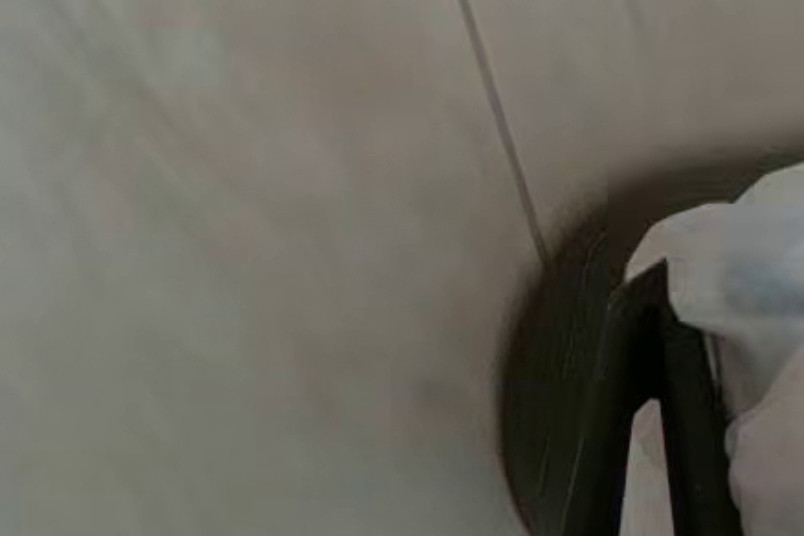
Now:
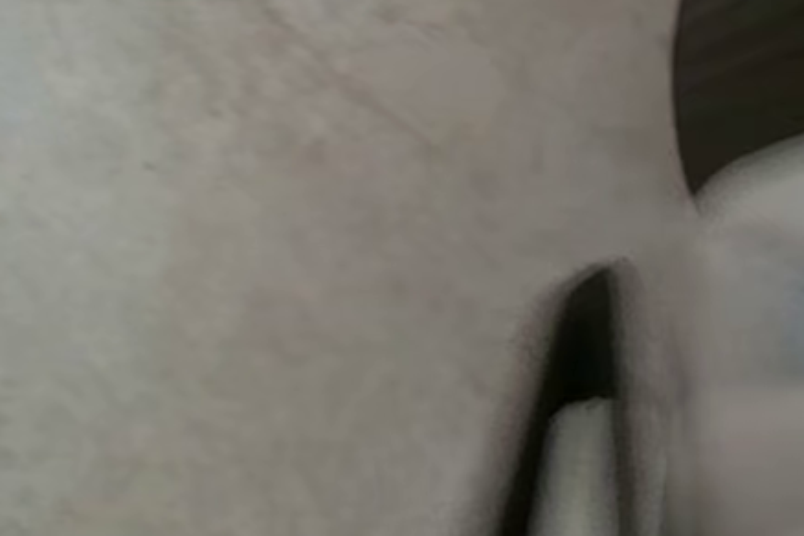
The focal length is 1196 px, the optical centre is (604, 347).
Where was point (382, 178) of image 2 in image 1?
[239, 232]
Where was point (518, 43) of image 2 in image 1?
[350, 125]
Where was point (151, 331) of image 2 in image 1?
[50, 354]
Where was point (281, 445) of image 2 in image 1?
[156, 443]
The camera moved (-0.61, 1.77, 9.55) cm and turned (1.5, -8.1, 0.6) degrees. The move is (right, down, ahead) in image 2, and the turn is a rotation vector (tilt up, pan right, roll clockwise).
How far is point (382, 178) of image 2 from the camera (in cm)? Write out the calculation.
Same point in image 1: (239, 232)
Lens distortion: small
Without the rotation = (239, 232) rotated by (-1.5, 8.1, -0.6) degrees = (417, 270)
Disparity in y = 270 − 178 = 92 px
Pixels from centre = 270 − 347 = -77 px
Depth = (focal length × move down − pixels from centre × move ahead) ÷ disparity = (1196 × 1.77 − (-77) × 9.55) ÷ 92 = (2116.92 − (-735.35)) ÷ 92 = 2852.27 ÷ 92 = 31.0 cm
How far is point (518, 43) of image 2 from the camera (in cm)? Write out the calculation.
Same point in image 1: (350, 125)
Lens distortion: small
Without the rotation = (350, 125) rotated by (-1.5, 8.1, -0.6) degrees = (521, 163)
Disparity in y = 163 − 43 = 120 px
Pixels from centre = 163 − 347 = -184 px
Depth = (focal length × move down − pixels from centre × move ahead) ÷ disparity = (1196 × 1.77 − (-184) × 9.55) ÷ 120 = (2116.92 − (-1757.2)) ÷ 120 = 3874.12 ÷ 120 = 32.3 cm
